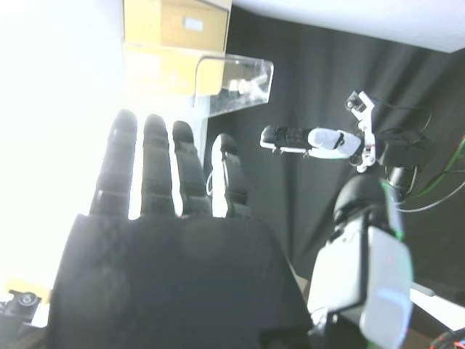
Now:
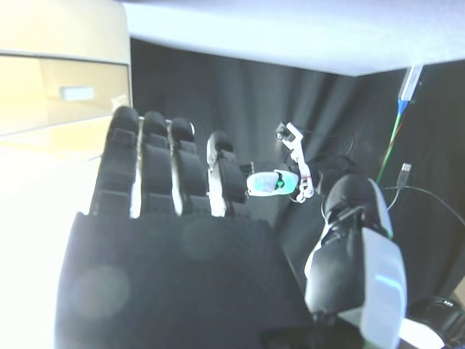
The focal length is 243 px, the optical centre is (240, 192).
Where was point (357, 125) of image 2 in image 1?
[443, 107]
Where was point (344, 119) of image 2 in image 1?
[429, 99]
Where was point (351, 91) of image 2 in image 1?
[443, 69]
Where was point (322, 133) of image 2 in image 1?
[402, 112]
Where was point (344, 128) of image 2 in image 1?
[428, 109]
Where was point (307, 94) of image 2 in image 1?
[392, 68]
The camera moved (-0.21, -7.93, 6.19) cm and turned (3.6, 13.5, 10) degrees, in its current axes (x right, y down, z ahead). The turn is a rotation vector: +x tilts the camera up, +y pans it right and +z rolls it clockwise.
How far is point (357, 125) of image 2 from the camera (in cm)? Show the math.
Same point in image 1: (443, 107)
Lens distortion: too large to triangulate
Estimated depth ~ 82.6 cm
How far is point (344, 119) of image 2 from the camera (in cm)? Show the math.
Same point in image 1: (429, 99)
Lens distortion: too large to triangulate
Estimated depth ~ 82.2 cm
